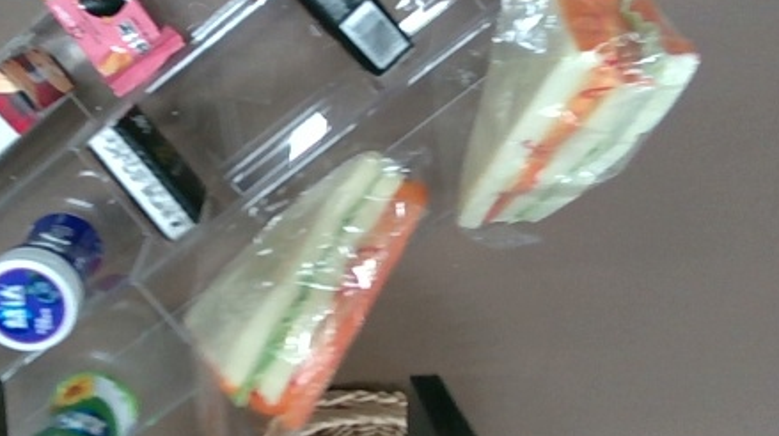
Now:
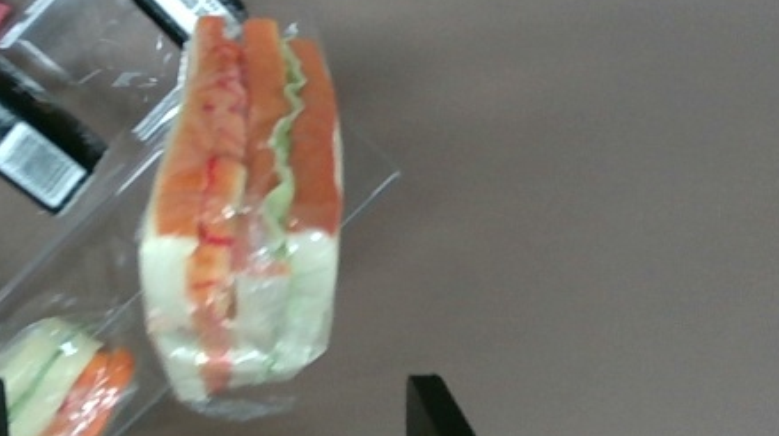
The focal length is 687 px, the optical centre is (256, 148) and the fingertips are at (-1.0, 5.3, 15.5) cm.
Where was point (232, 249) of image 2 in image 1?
[616, 67]
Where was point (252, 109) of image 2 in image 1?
out of view
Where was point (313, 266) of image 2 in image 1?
[672, 82]
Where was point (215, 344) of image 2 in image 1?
[539, 161]
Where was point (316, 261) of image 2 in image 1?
[676, 79]
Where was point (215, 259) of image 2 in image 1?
[607, 72]
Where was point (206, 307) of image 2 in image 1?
[569, 118]
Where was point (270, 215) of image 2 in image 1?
[646, 47]
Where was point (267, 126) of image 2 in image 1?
[613, 3]
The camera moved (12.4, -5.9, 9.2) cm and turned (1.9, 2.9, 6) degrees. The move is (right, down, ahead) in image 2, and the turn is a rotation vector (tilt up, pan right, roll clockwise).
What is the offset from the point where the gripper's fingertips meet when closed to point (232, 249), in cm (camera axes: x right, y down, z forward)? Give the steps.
Same point in image 1: (616, 67)
Lens distortion: small
Without the rotation = (616, 67) rotated by (-1.9, -2.9, -6) degrees = (563, 57)
Parallax in x = 563 − 232 = 331 px
Pixels from centre = 563 − 256 = 307 px
Depth = (focal length × move right − pixels from centre × move ahead) / parallax = (687 × 12.4 − 307 × 9.2) / 331 = (8518.8 − 2824.4) / 331 = 5694.4 / 331 = 17.2 cm
Right of the camera = (x − centre x) × depth / focal length = (232 − 256) × 17.2 / 687 = -0.6 cm
Down from the camera = (y − centre y) × depth / focal length = (249 − 148) × 17.2 / 687 = 2.5 cm
From the fingertips = (right, down, depth) − fingertips = (-0.6, 2.5, 17.2) − (-1.0, 5.3, 15.5) = (0.4, -2.8, 1.7) cm
Between the fingers? no
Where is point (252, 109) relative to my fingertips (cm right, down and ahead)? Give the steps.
Same point in image 1: out of view, so can't triangulate
Depth ≈ 20.5 cm
Right of the camera = (x − centre x) × depth / focal length = (252 − 256) × 20.5 / 687 = -0.1 cm
Down from the camera = (y − centre y) × depth / focal length = (109 − 148) × 20.5 / 687 = -1.2 cm
From the fingertips = (right, down, depth) − fingertips = (-0.1, -1.2, 20.5) − (-1.0, 5.3, 15.5) = (0.9, -6.5, 5.0) cm
Between the fingers? no
